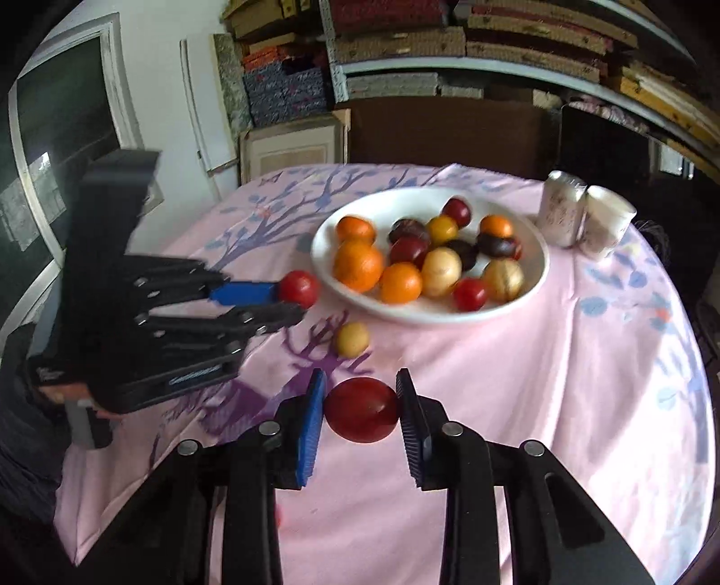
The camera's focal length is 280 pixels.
Tell me the distance from the viewpoint to the darker red tomato at pixel (362, 410). Give it in millimetres.

approximately 110 millimeters

Is the camera more than 400 millimeters away from the point at (314, 245)? (yes/no)

no

Checking: how far is the darker red tomato at pixel (362, 410) from the point at (564, 282)? Give it in millimetres.

approximately 274 millimeters

What's the camera depth reading for the point at (564, 282)? Give it in millimetres.

approximately 248 millimeters

